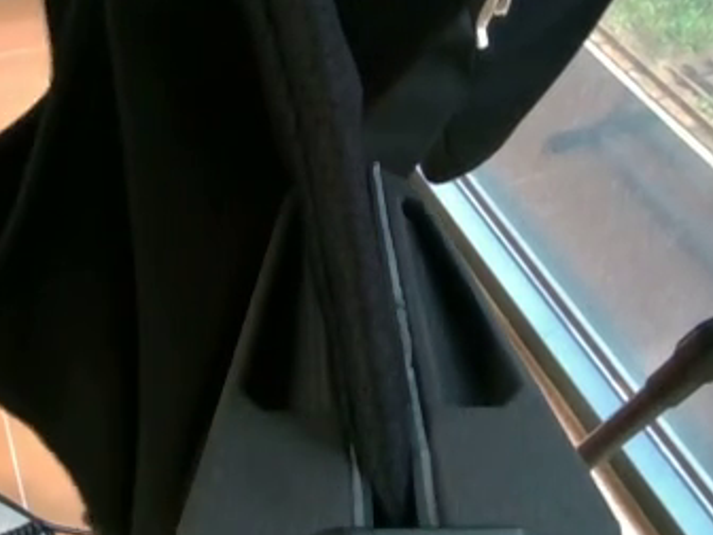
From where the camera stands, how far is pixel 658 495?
124.7cm

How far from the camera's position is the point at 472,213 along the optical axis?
153.5 cm

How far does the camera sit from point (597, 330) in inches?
55.29

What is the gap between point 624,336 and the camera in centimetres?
139.1

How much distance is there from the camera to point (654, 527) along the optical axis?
1244 mm

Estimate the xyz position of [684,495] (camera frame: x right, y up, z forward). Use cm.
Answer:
(57.7, -40.0, 126.9)

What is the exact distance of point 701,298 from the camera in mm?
1243

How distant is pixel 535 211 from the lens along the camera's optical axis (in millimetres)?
1517

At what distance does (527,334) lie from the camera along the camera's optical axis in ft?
4.630

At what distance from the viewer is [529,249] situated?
1493mm
